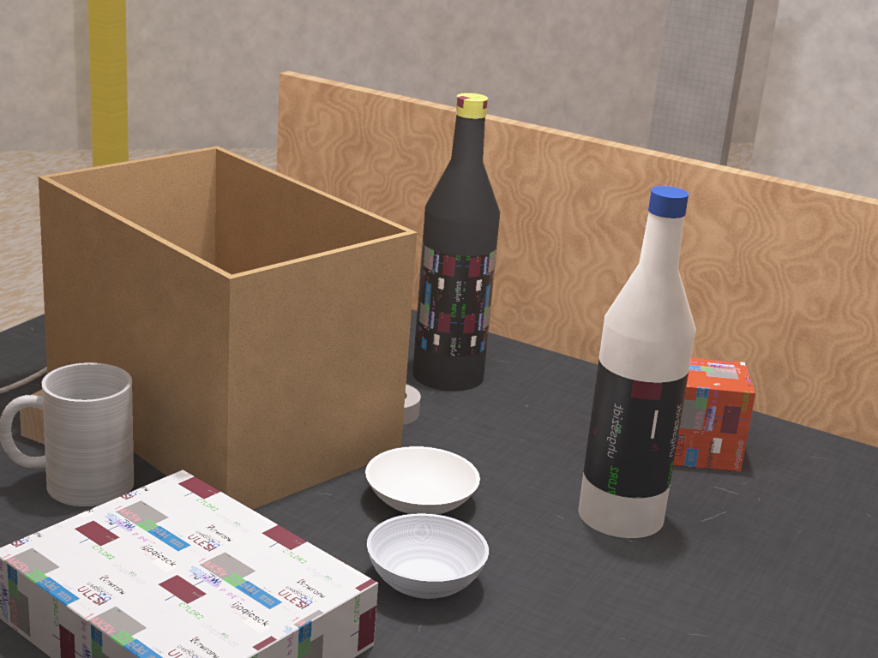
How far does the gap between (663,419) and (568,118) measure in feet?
13.46

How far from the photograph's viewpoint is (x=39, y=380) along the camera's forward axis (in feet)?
4.43

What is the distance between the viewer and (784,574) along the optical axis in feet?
3.71

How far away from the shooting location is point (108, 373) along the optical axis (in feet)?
3.84

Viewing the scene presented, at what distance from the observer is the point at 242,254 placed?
1.38m

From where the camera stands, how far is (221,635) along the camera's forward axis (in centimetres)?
90.7

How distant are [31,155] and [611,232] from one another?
3.35m

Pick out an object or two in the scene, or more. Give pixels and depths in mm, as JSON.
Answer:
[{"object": "mug", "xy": [81, 433], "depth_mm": 1116}, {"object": "bowl", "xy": [427, 554], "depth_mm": 1104}]

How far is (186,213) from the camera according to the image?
1.37 metres

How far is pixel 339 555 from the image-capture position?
110.6 cm

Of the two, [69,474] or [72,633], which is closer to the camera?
[72,633]

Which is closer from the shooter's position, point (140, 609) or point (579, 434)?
point (140, 609)

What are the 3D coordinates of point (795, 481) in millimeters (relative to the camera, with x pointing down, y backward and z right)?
(144, -1279, 338)

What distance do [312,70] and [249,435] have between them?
12.385 ft

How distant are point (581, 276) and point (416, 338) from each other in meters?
0.33

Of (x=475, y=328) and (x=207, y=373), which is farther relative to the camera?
(x=475, y=328)

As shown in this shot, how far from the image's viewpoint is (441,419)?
1.34m

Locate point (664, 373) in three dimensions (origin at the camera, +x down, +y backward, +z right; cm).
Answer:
(3.7, -110.3, 18.5)
